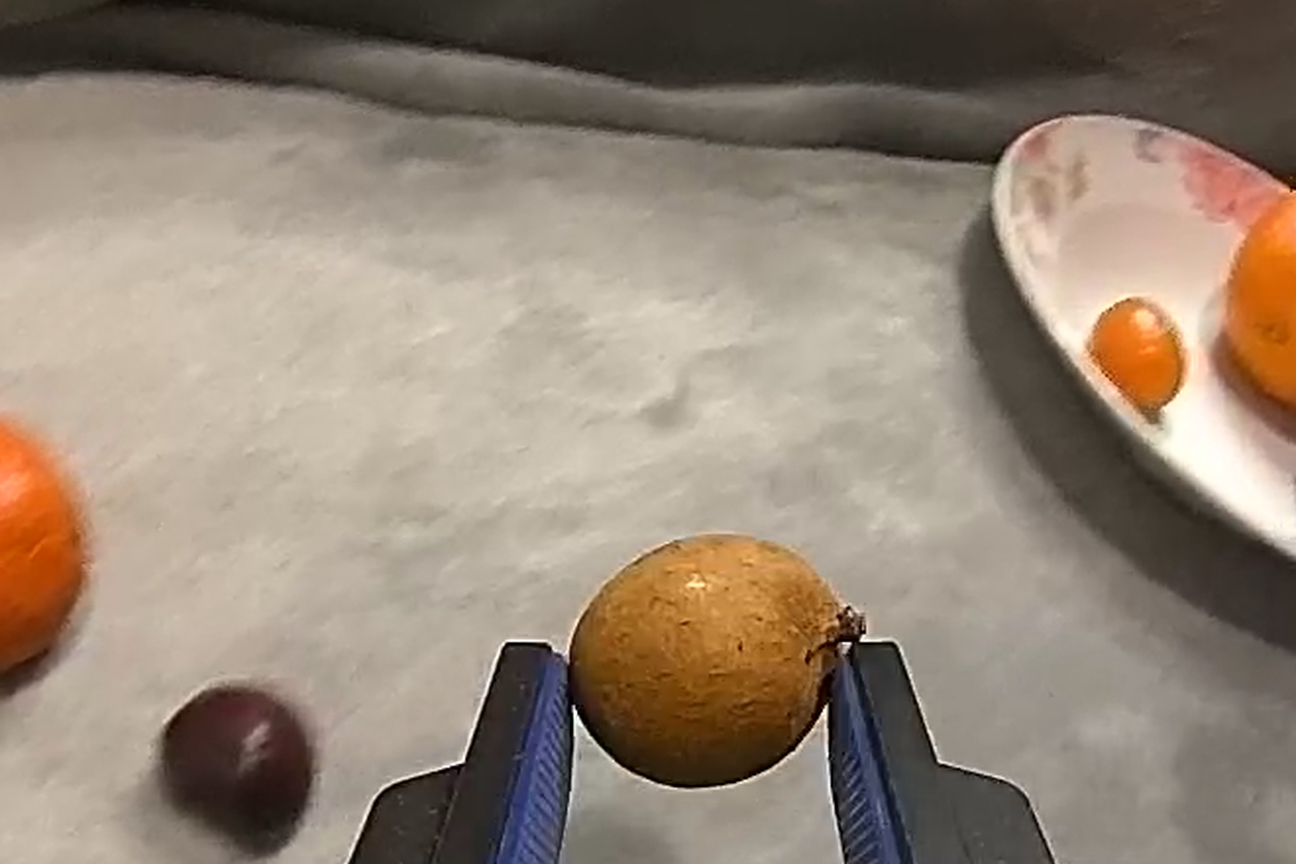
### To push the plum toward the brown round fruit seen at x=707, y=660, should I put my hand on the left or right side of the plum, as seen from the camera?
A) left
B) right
A

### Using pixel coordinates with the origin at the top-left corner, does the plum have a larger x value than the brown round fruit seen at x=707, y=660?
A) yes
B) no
B

